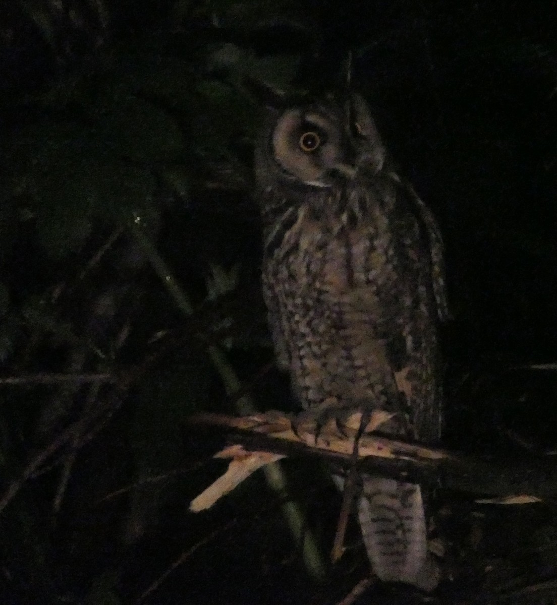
[request] How wide is the green stem @ (241, 407), for grasping purposes?
[reply] 1.0cm
[request] How far is the owl @ (353, 299) to the green stem @ (241, 407)?
[reply] 11.7cm
[request] Is the owl @ (353, 299) more than 8cm in width? (Y/N)
[reply] Y
[request] Figure out the length of the owl @ (353, 299).
[reply] 32.8cm
